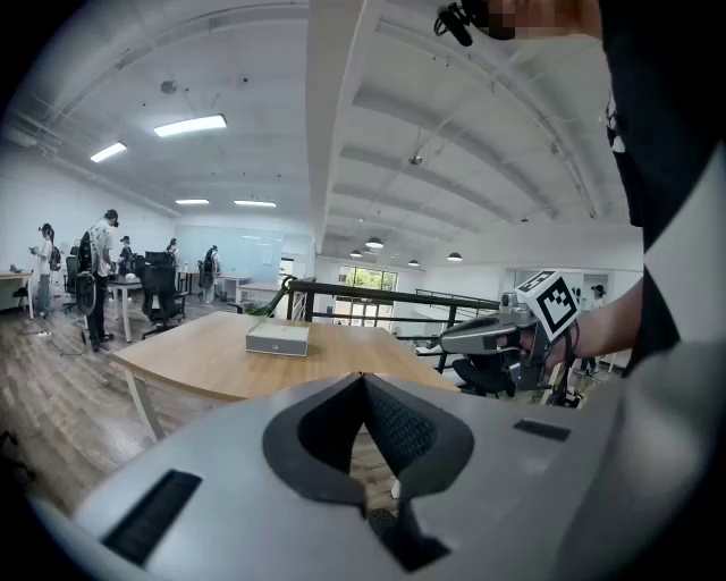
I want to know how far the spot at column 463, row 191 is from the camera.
3979 millimeters

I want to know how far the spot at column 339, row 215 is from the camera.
5795 millimeters

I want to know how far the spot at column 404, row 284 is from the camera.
7337 millimeters

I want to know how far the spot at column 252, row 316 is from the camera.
757 millimeters

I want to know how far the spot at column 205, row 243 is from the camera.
4192 millimeters

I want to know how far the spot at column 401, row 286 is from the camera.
7289 millimeters

